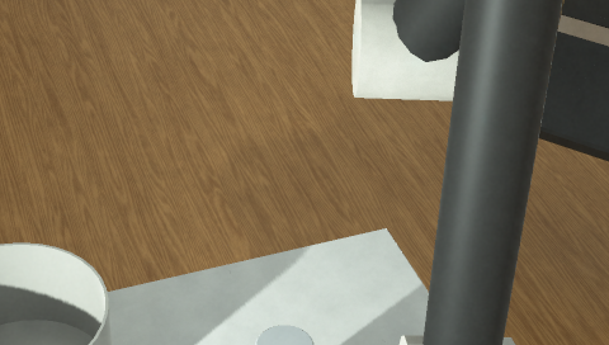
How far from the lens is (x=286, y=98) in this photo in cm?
292.2

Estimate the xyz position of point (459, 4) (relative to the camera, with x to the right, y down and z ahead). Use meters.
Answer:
(0.118, -0.128, 0.751)

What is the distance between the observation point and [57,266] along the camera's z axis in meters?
1.054

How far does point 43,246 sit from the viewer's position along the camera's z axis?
1041mm

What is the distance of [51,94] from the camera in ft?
9.463

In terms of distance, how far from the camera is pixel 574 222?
8.293ft

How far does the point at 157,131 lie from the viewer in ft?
9.071

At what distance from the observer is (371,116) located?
2.868 meters

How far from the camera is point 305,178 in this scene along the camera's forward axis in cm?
262.7

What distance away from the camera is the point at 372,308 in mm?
1148
